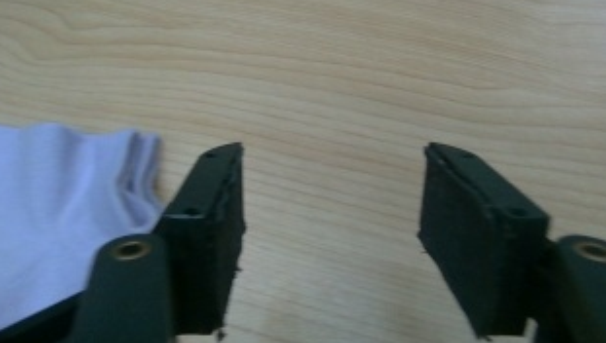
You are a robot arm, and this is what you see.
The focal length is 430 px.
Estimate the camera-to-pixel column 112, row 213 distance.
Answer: Somewhere near 6.1 in.
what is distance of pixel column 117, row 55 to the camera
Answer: 8.2 in.
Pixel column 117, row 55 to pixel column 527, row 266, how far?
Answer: About 8.0 in apart.
